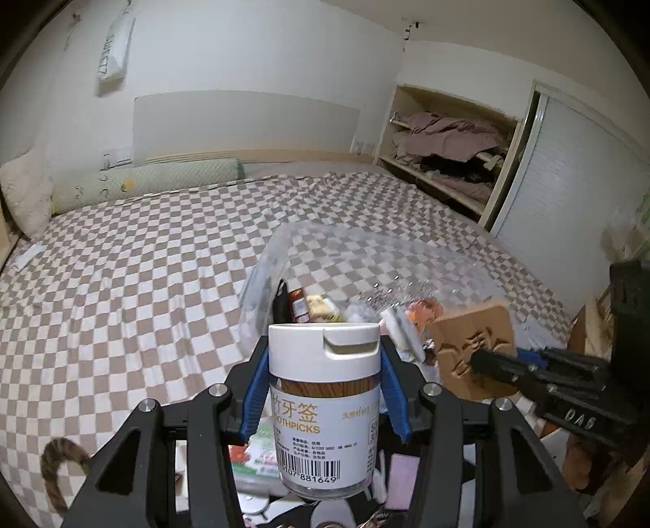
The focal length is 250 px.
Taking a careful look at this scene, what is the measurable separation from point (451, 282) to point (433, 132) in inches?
42.39

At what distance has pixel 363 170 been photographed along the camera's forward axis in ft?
4.28

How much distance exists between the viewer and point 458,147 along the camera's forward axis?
98.2cm

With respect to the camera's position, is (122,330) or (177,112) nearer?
(122,330)

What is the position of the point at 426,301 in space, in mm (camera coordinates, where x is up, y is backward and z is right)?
(-41, -413, 185)

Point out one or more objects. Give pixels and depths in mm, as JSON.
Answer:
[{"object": "checkered bedspread", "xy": [142, 264], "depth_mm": 510}, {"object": "toothpick jar", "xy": [324, 406], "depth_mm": 82}]

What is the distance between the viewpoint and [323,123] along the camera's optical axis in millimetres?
1146

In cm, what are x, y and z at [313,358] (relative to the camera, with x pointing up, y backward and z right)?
(-2.8, -8.5, -0.3)

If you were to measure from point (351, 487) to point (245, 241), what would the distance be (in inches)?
25.55

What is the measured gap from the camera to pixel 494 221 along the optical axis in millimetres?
986

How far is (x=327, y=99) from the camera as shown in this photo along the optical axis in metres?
1.05

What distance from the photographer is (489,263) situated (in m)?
0.83

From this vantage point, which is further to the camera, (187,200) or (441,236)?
(441,236)

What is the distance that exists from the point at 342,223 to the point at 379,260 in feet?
1.43

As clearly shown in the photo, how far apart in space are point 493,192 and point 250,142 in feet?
3.84

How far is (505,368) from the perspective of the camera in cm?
12.1

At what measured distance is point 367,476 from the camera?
0.273ft
